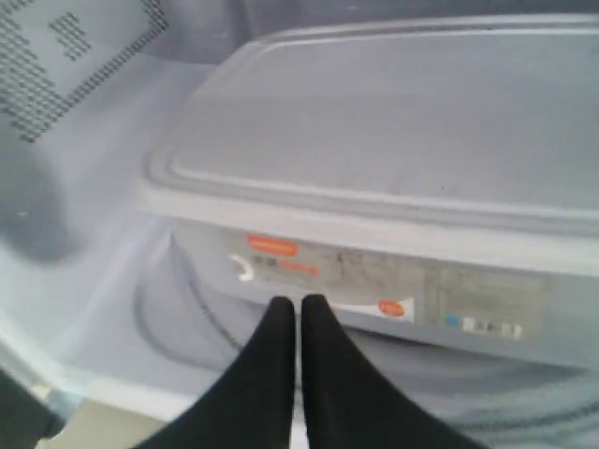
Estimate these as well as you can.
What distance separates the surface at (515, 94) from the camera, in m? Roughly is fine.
0.17 m
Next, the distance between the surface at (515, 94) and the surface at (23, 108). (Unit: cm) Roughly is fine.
22 cm
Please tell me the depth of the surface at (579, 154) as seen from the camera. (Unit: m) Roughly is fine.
0.14 m
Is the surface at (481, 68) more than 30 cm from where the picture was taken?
no
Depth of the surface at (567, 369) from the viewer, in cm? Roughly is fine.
16 cm
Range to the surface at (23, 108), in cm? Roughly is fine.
22 cm
